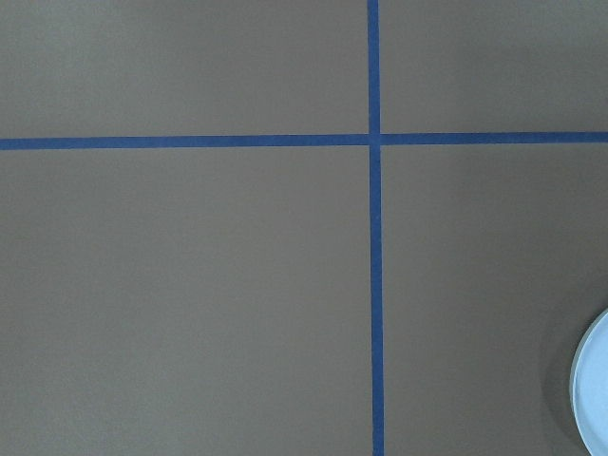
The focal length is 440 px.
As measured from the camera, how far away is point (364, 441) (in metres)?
0.395

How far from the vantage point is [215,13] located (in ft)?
1.300

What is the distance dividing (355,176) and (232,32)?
17.0 cm

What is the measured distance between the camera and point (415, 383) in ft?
1.294

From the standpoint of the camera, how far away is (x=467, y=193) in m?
0.393

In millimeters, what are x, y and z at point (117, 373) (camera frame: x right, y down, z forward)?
(-169, 131, 399)

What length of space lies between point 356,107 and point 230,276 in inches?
7.45

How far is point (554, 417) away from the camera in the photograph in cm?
39.2

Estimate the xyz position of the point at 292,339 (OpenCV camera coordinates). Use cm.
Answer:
(-1.1, 9.9, 39.6)

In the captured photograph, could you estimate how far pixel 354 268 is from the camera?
1.296 ft

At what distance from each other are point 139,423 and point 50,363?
0.319 ft

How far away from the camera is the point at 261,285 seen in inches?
15.61

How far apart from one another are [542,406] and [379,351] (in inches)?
6.04

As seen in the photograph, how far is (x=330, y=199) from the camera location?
39.5 centimetres

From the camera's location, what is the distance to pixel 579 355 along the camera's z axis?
379mm

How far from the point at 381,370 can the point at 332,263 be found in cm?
10.5

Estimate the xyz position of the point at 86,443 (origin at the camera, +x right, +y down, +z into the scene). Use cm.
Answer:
(-19.8, 19.4, 40.0)

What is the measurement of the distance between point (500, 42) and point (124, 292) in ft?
1.325
